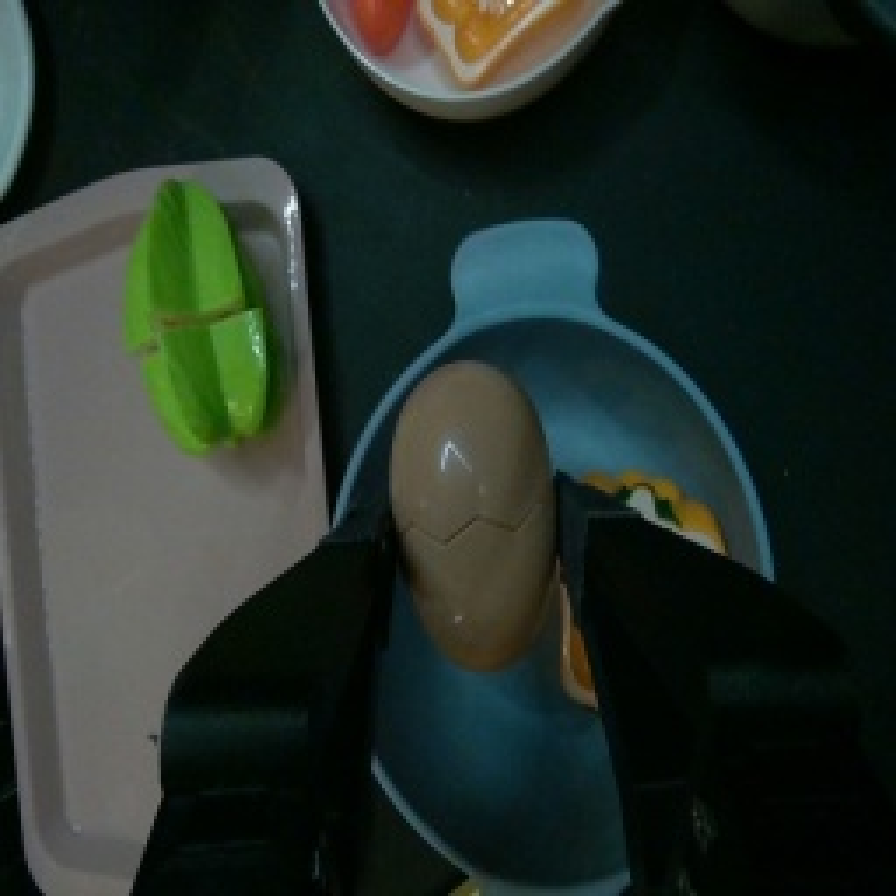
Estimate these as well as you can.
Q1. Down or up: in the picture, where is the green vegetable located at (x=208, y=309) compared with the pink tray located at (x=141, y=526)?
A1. up

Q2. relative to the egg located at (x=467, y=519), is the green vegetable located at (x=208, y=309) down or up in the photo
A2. up

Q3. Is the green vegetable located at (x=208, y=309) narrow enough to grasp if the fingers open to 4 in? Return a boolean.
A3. true

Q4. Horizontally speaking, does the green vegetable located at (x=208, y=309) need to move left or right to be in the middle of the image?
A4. right

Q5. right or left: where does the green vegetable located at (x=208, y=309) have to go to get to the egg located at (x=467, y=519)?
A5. right

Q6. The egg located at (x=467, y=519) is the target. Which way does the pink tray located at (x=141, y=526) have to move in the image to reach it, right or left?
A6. right

